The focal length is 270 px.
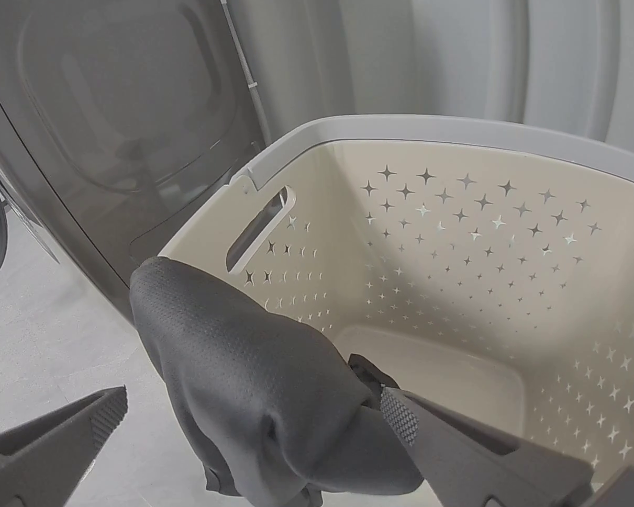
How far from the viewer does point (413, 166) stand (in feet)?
0.895

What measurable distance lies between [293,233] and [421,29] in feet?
1.569

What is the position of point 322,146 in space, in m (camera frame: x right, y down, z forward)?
(0.008, -0.112, 0.279)

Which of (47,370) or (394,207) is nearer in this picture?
(394,207)

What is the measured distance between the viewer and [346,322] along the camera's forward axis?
0.475 m

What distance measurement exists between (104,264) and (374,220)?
325 millimetres

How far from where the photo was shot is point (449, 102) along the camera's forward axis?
48.0 centimetres

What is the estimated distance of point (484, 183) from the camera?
252 mm

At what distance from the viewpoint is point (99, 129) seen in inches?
8.26

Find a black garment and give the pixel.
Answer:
(248,377)

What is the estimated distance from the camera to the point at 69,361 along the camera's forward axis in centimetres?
46.8

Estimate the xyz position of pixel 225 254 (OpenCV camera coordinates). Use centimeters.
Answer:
(-6.9, 0.1, 20.0)

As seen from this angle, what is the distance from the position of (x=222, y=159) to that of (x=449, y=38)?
0.455 meters

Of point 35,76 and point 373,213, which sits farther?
point 373,213

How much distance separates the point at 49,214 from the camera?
0.181 meters

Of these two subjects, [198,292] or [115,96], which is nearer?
[198,292]

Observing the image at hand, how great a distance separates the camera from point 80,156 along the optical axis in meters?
0.199

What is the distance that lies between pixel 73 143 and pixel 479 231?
0.433 meters
